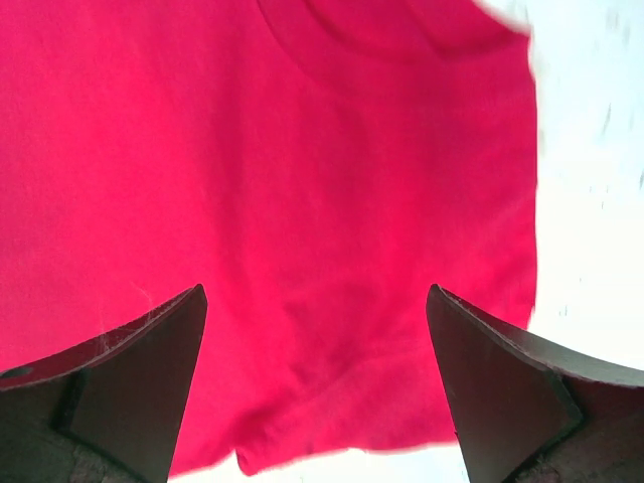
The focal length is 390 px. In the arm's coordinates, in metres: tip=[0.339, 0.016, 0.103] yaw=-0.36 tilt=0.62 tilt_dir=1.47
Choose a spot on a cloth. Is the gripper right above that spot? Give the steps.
Cloth: pixel (316, 160)
Where the gripper would land: (342, 238)
Offset right in the picture ≈ -0.014 m
Offset up in the picture ≈ 0.045 m
Picture right, in the arm's axes = (cos(yaw), sin(yaw)) = (cos(-0.36), sin(-0.36)) = (0.936, -0.352)
Picture up, in the arm's axes = (-sin(yaw), cos(yaw)) = (0.352, 0.936)
Move = offset right × picture right + offset up × picture up = -0.014 × (0.936, -0.352) + 0.045 × (0.352, 0.936) = (0.003, 0.047) m
Goal = tip + move = (0.339, 0.016) + (0.003, 0.047) = (0.342, 0.063) m
Distance to move = √(0.003² + 0.047²) = 0.047 m
Lined up (within 0.02 m)? 0.047 ≥ 0.02, so no
